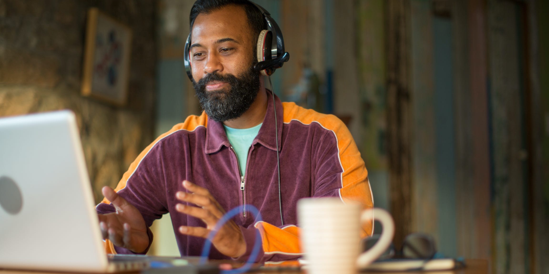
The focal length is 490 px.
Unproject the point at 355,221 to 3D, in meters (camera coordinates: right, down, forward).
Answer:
(0.10, 0.11, 0.64)

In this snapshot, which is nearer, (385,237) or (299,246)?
(385,237)

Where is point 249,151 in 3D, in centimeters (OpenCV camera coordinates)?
(-7, 4, 148)

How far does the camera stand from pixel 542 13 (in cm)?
346

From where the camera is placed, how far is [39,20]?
2.33m

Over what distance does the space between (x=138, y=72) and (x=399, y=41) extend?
5.52ft

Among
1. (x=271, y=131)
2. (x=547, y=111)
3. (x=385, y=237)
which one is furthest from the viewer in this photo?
(x=547, y=111)

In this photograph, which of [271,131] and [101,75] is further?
[101,75]

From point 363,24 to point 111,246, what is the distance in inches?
92.5

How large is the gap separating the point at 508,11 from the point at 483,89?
1.98ft

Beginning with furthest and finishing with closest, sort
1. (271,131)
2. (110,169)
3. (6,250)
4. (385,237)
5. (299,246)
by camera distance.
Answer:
1. (110,169)
2. (271,131)
3. (299,246)
4. (6,250)
5. (385,237)

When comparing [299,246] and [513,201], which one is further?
[513,201]

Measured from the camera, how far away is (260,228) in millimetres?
1039

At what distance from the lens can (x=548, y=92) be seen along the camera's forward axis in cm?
341

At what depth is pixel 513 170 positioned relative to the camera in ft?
10.9

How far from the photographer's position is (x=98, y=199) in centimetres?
268

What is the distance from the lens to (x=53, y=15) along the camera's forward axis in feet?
7.89

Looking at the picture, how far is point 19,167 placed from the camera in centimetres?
73

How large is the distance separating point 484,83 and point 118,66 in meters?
2.34

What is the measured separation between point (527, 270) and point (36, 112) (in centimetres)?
317

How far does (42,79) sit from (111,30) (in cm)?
63

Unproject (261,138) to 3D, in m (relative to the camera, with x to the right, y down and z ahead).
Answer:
(-0.04, 0.01, 1.50)

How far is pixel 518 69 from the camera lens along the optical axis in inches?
133
